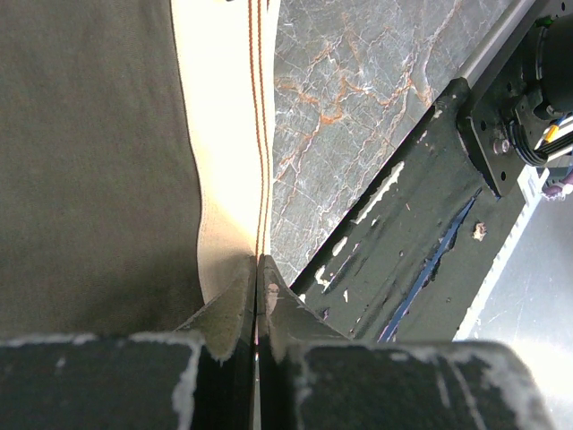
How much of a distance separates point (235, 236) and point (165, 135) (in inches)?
1.77

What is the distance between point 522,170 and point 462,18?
110 millimetres

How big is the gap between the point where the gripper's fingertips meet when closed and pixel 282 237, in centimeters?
2.2

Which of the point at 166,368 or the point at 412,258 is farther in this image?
the point at 412,258

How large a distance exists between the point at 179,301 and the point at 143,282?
14 mm

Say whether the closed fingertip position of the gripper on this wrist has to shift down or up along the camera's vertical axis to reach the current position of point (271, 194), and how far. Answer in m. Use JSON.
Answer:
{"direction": "up", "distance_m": 0.027}

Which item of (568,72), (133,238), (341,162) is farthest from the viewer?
(568,72)

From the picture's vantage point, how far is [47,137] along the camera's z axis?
0.112m

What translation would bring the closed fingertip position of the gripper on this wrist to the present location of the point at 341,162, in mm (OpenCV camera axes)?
(37, -44, 35)

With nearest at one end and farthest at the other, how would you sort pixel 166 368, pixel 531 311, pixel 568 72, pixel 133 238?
1. pixel 166 368
2. pixel 133 238
3. pixel 568 72
4. pixel 531 311

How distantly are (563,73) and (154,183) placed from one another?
0.260 m

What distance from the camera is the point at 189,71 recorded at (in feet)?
0.439

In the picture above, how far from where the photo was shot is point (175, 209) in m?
0.135

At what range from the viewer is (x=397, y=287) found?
0.701 feet

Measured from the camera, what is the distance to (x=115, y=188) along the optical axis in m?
0.123

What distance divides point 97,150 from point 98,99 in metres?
0.016

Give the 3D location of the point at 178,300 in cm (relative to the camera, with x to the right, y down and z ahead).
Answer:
(-3.8, 3.0, 13.5)

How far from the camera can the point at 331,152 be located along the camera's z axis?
0.180 metres

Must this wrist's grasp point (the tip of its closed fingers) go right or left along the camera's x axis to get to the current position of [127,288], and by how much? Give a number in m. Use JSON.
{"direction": "left", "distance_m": 0.042}

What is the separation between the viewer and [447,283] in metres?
0.238

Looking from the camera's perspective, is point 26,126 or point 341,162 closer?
point 26,126

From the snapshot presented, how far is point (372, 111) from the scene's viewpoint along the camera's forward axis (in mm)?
195

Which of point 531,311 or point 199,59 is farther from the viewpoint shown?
point 531,311

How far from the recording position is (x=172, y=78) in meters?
0.132

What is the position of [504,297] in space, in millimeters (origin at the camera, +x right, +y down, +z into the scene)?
(154, 59, 283)

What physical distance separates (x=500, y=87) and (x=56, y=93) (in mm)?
249

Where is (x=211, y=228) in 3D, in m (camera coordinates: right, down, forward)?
(-0.028, 0.005, 0.142)
